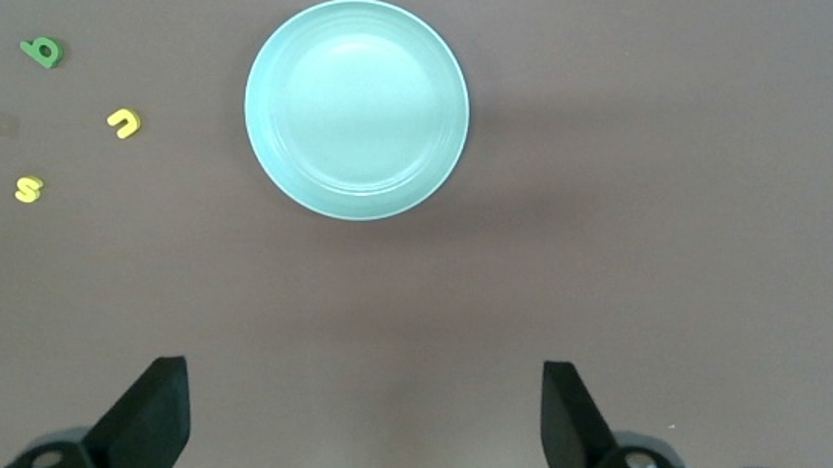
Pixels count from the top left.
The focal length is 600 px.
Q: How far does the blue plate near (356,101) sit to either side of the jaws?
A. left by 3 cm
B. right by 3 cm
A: A.
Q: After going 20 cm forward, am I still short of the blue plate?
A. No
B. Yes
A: B.
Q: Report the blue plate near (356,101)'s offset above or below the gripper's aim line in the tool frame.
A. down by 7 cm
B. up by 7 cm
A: B.
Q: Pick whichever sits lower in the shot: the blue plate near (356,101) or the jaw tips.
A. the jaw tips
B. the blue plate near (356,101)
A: A.
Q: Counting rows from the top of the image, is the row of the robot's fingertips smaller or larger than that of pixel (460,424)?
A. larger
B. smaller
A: B.
